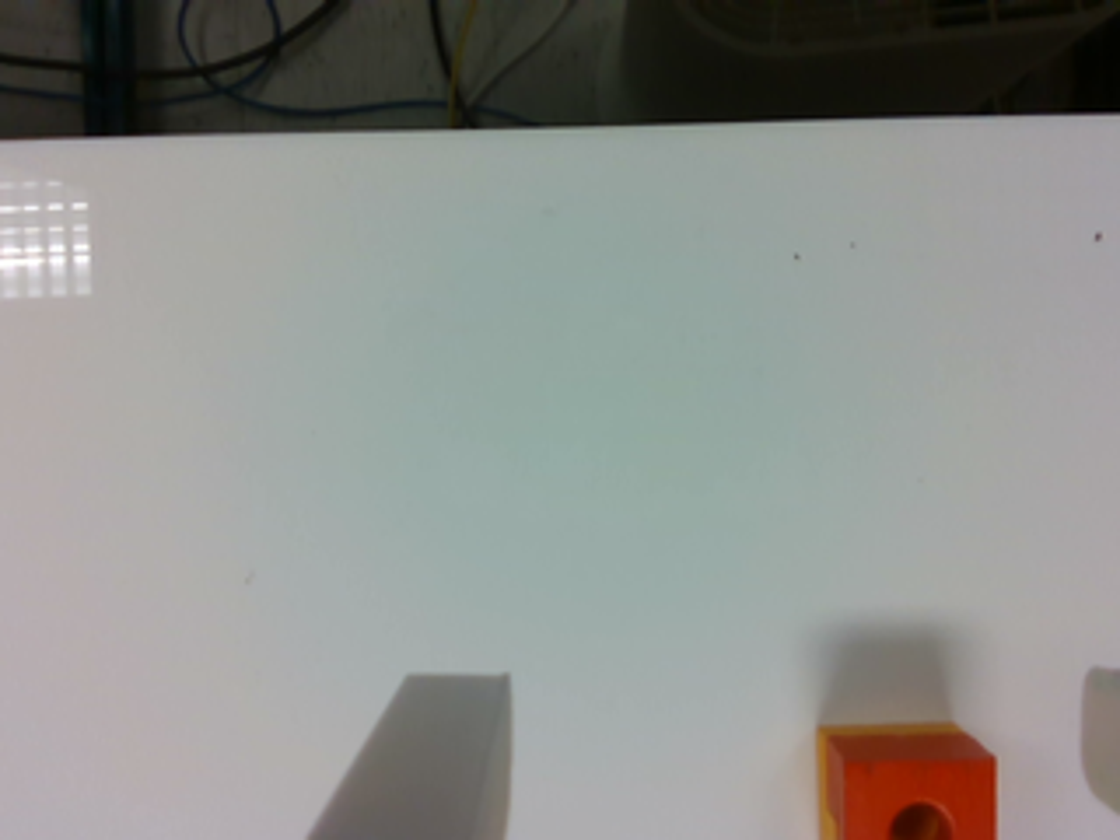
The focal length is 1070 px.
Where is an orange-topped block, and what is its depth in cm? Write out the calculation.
Location: (897, 782)
Edge pixels: (820, 782), (995, 782)
Apparent size = 995 - 820 = 175 px
True size ≈ 4.5 cm
Depth = focal length · true size / apparent size = 1070 · 4.5 / 175 = 27.5 cm
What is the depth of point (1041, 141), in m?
0.305
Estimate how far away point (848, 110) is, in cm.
94.3
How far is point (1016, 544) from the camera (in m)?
0.308
